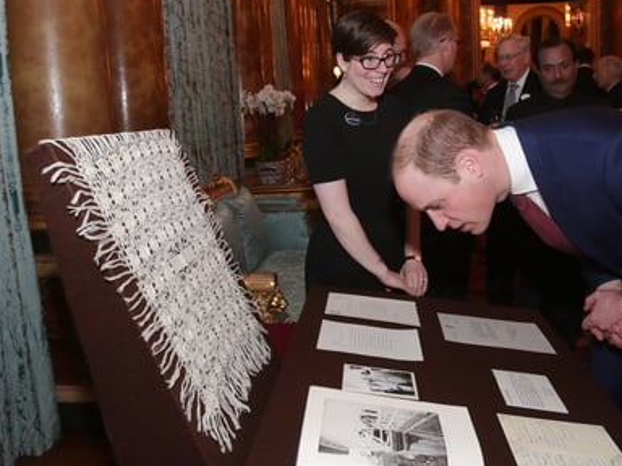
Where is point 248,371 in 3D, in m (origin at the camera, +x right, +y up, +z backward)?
(-0.12, -0.28, -1.42)

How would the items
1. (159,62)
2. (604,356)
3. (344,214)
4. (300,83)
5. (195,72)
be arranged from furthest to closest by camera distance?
(300,83) > (195,72) > (159,62) > (344,214) > (604,356)

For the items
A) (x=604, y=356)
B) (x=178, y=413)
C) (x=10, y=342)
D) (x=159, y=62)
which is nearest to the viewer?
(x=178, y=413)

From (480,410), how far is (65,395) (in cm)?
213

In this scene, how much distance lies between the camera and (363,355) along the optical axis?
4.56 ft

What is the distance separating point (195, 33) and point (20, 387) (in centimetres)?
281

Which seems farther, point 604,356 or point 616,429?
point 604,356

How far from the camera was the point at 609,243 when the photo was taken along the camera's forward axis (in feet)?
5.00

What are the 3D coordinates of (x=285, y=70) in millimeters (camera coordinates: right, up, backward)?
(-279, 1896, -8086)

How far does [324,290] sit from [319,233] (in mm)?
466

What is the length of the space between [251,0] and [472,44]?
466cm

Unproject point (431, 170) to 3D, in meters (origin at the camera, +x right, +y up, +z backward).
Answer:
(0.27, 0.14, -1.52)

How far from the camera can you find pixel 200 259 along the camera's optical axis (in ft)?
4.66

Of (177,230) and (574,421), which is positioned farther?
(177,230)

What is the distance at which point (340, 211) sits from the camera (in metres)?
2.16

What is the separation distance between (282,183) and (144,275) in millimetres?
4118

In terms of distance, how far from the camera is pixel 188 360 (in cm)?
117

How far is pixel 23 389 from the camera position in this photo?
2626mm

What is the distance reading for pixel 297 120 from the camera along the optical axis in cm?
872

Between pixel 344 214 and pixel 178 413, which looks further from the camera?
pixel 344 214

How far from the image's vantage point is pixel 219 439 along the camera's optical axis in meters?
1.15

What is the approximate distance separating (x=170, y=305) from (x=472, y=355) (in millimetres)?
630

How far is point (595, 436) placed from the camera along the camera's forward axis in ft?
3.49
